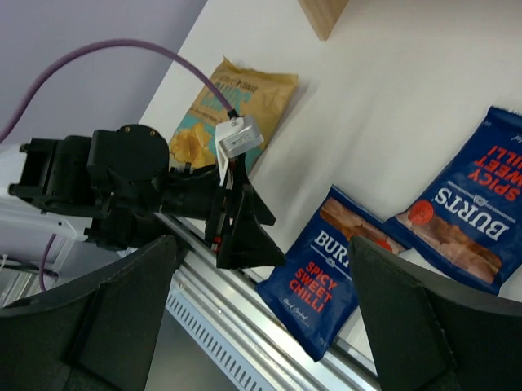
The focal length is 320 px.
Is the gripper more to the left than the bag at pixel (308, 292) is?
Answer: Yes
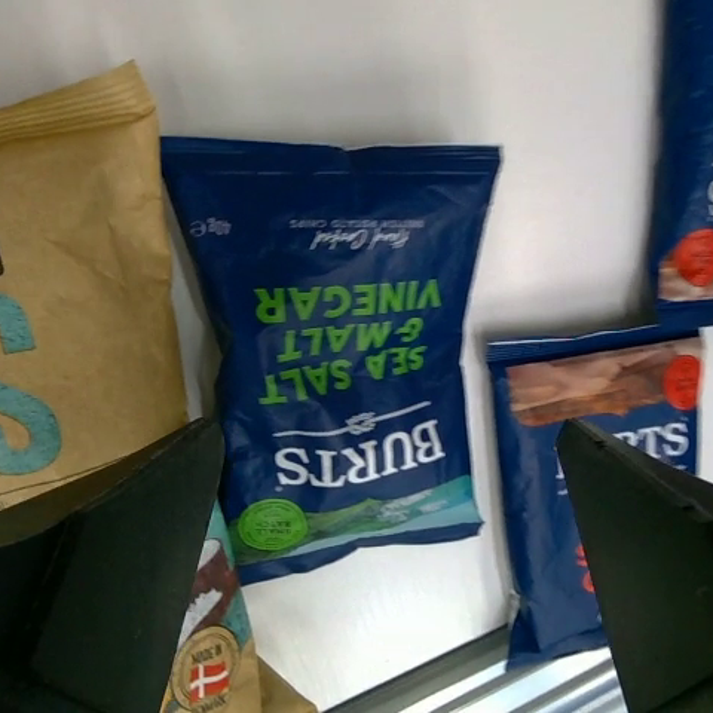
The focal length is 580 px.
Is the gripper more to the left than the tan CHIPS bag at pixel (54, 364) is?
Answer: No
